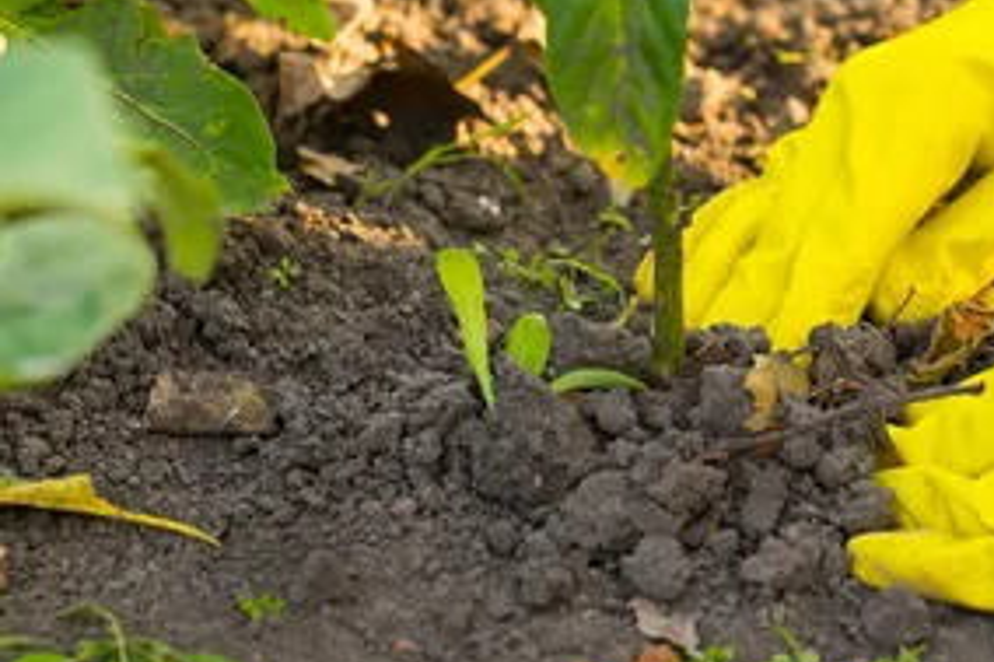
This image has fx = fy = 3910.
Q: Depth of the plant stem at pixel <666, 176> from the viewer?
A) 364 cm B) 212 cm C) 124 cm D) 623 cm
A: C) 124 cm
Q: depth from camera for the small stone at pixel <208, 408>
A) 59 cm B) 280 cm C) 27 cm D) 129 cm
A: D) 129 cm
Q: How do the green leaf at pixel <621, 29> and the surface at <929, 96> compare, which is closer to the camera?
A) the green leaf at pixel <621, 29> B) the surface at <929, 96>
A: A) the green leaf at pixel <621, 29>
